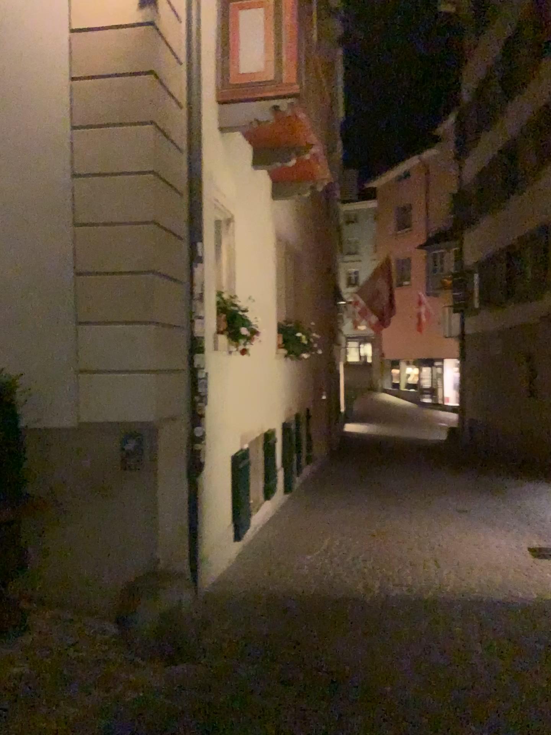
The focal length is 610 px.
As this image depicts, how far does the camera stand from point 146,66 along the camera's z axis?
3982 mm

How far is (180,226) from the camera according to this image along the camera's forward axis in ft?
14.1

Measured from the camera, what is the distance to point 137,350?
13.3ft

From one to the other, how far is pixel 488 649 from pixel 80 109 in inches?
167

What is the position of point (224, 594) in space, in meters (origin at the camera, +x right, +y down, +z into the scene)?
(-0.39, 1.81, 4.73)

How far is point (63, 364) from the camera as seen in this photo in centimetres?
400

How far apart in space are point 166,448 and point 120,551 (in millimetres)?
711

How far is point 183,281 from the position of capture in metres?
4.31

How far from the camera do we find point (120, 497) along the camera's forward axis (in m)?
3.91

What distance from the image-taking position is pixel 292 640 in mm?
3881

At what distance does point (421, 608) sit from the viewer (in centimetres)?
442

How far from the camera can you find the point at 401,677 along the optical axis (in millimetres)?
3379

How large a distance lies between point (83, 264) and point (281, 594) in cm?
284

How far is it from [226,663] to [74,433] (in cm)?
168

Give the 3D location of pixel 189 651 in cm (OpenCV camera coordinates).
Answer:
(-52, 178, 373)

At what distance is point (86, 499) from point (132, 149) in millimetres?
2277

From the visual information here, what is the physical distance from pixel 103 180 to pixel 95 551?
2376 mm

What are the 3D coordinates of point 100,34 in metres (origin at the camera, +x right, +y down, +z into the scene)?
(-1.11, -2.08, 3.93)
